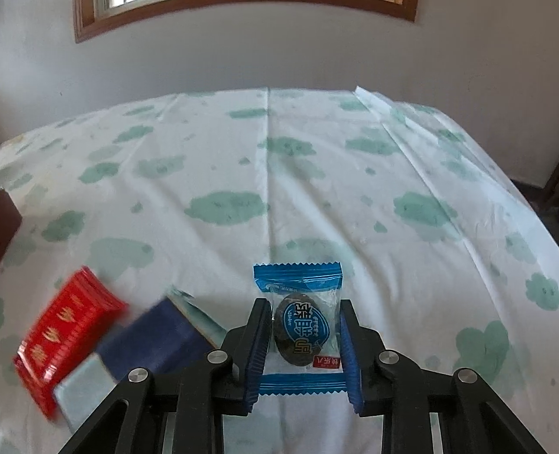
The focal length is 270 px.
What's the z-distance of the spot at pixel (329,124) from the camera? 0.355 m
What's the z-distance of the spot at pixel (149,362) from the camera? 0.117 m
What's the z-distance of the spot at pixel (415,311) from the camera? 0.158 m
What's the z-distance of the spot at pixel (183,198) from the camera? 0.237 m
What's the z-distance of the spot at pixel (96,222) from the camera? 0.215 m
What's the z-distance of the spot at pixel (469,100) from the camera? 0.986 m
